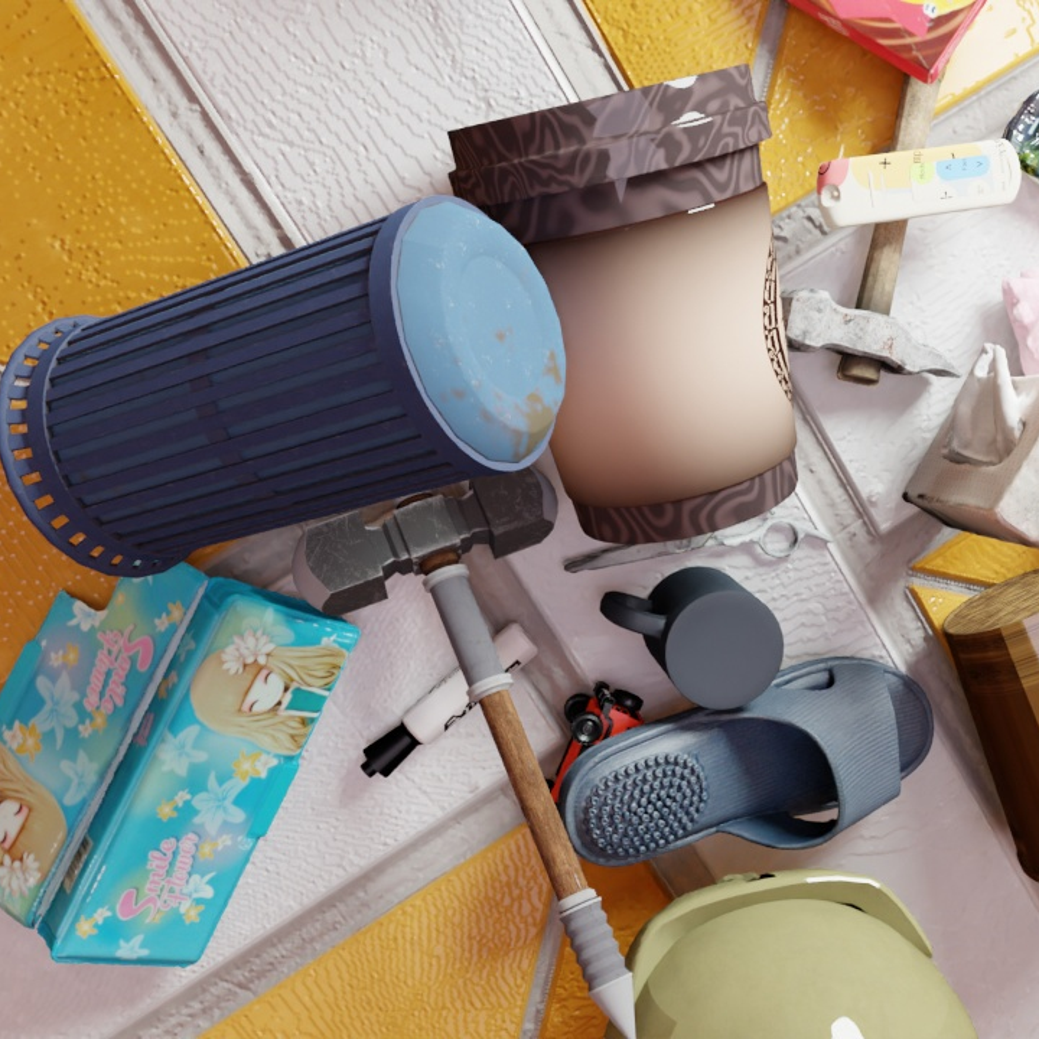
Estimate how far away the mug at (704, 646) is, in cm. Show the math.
Opposite edges: (620, 592), (736, 709)
Physical size ≈ 9.9 cm
Size in pixels = √((736 − 620)² + (709 − 592)²) = 165 px
Focal length ≈ 1320 px
Depth = focal length × physical size / size in pixels = 1320 × 9.9 / 165 = 79.2 cm
